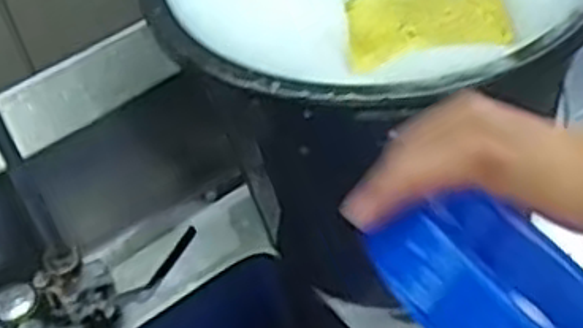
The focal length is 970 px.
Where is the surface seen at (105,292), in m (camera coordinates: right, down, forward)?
(-0.144, 0.100, 0.771)

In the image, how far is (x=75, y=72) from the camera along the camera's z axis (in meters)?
0.753

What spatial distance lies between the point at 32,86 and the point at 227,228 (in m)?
0.199

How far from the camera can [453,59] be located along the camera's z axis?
0.544 metres

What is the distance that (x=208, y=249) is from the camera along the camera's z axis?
82.1 cm

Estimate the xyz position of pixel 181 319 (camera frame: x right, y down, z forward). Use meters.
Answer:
(-0.090, 0.129, 0.809)

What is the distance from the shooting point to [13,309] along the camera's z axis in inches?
30.09

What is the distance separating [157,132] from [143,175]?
0.041 metres

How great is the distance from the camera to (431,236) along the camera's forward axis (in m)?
0.299

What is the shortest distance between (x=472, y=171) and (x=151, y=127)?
0.612 m

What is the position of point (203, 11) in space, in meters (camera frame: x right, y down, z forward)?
(-0.053, -0.093, 0.603)

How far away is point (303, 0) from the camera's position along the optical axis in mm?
606

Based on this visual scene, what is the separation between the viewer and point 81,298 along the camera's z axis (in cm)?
75.3

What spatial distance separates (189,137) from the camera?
90.0 cm

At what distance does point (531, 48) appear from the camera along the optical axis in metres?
0.539
